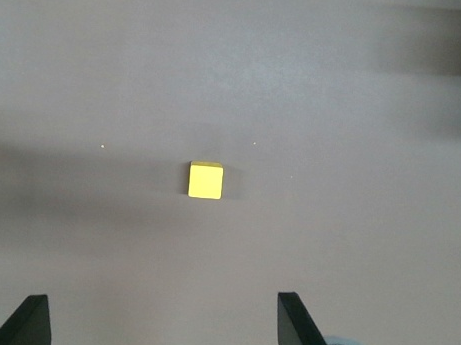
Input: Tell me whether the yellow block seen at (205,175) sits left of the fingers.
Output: no
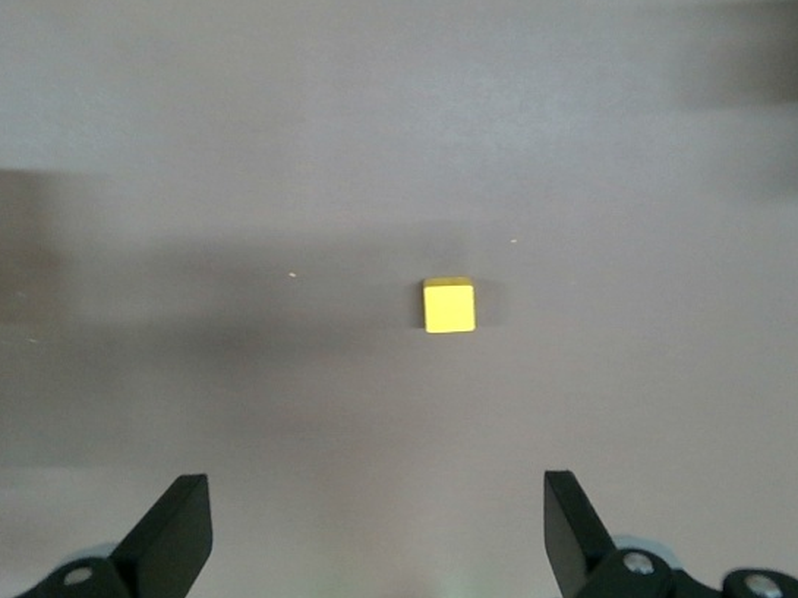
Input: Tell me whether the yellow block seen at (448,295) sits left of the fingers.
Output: no
